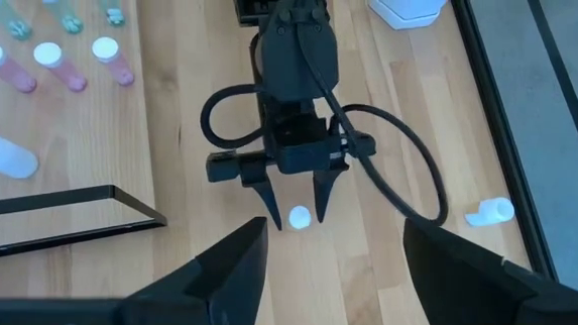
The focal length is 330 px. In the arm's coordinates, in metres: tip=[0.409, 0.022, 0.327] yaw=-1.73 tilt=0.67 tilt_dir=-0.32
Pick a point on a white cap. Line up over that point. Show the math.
White cap: at (104, 45)
Going straight down, the gripper lands at: (275, 270)
Offset right in the picture ≈ -0.201 m
Offset up in the picture ≈ 0.231 m
Picture right, in the arm's axes = (cos(yaw), sin(yaw)) = (cos(-1.73), sin(-1.73)) = (-0.159, -0.987)
Picture up, in the arm's axes = (-sin(yaw), cos(yaw)) = (0.987, -0.159)
Move = offset right · picture right + offset up · picture up = -0.201 · (-0.159, -0.987) + 0.231 · (0.987, -0.159) = (0.260, 0.162) m
New position = tip + move = (0.409, 0.022) + (0.260, 0.162) = (0.669, 0.184) m
Length of the move = √(0.260² + 0.162²) = 0.306 m
Already lined up (within 0.02 m)? 0.306 ≥ 0.02, so no
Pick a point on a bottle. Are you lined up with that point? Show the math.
Bottle: at (8, 159)
Going straight down, the gripper lands at: (275, 270)
Offset right in the picture ≈ -0.283 m
Offset up in the picture ≈ 0.102 m
Picture right, in the arm's axes = (cos(yaw), sin(yaw)) = (cos(-1.73), sin(-1.73)) = (-0.159, -0.987)
Picture up, in the arm's axes = (-sin(yaw), cos(yaw)) = (0.987, -0.159)
Move = offset right · picture right + offset up · picture up = -0.283 · (-0.159, -0.987) + 0.102 · (0.987, -0.159) = (0.146, 0.263) m
New position = tip + move = (0.409, 0.022) + (0.146, 0.263) = (0.555, 0.285) m
Length of the move = √(0.146² + 0.263²) = 0.301 m
Lined up (within 0.02 m)? 0.301 ≥ 0.02, so no
